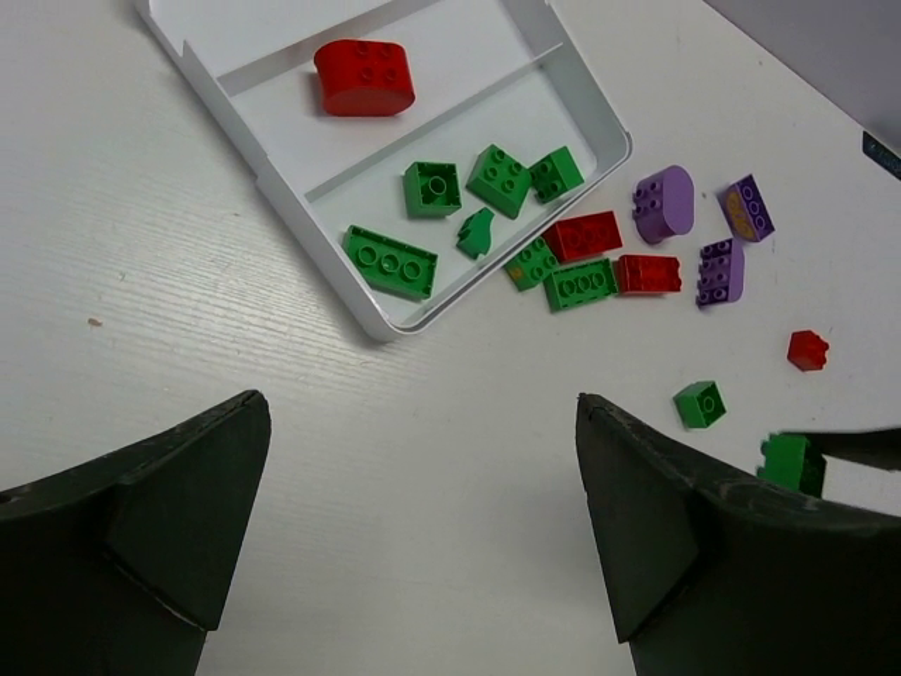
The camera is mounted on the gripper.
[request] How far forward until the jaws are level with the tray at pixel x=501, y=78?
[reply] 332 mm
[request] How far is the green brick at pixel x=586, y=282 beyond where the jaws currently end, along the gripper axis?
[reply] 244 mm
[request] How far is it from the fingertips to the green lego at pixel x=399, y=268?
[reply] 234 mm
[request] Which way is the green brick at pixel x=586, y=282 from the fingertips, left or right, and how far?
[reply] Right by 123 mm
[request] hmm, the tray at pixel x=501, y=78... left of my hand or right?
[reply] Right
